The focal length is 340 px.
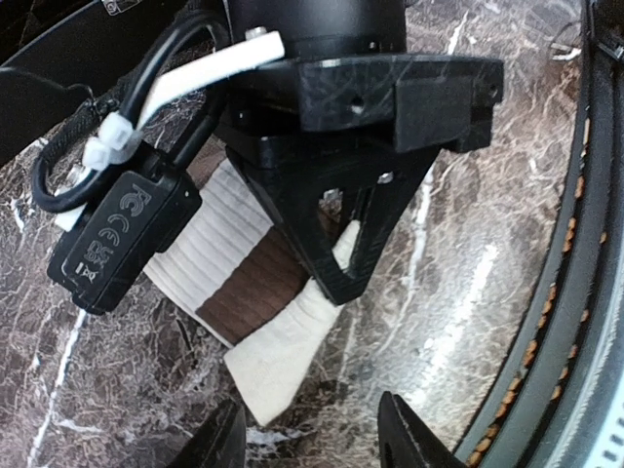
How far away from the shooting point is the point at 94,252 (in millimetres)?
77

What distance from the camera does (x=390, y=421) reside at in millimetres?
75

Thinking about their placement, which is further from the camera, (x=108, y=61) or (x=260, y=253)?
(x=108, y=61)

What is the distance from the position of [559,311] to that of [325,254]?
0.466 feet

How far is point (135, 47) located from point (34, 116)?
0.328ft

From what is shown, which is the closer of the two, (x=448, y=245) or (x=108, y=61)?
(x=448, y=245)

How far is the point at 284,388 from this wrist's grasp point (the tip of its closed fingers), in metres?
0.042

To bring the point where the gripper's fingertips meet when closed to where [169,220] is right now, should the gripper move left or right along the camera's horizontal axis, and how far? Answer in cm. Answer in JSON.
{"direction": "left", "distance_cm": 3.8}

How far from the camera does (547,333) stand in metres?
0.144

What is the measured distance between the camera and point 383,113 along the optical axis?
0.061 meters

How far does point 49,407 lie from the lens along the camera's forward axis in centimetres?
14.4

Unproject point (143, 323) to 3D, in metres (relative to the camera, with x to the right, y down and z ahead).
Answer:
(-0.085, 0.046, 0.160)

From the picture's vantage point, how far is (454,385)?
0.140 m

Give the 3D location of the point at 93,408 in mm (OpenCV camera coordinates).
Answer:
(-118, 96, 144)

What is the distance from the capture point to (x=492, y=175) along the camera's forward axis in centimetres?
17.6

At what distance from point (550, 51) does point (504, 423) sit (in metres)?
0.303

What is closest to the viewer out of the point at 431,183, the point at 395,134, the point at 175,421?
the point at 395,134

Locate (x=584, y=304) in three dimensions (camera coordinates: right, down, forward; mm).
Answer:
(164, 40, 145)

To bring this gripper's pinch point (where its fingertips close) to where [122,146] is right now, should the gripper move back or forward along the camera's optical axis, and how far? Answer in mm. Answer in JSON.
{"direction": "back", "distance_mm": 29}

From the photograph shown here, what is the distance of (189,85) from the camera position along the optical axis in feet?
0.216

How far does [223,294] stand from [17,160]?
0.762 feet

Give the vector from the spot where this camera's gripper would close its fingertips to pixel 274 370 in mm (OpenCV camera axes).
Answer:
(-14, 5, 42)

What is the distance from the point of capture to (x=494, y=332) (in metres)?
0.147

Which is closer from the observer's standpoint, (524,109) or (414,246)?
(414,246)

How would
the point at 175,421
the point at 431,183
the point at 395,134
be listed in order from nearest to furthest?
the point at 395,134 < the point at 175,421 < the point at 431,183

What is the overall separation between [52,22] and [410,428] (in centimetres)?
36.0

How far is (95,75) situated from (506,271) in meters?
0.308
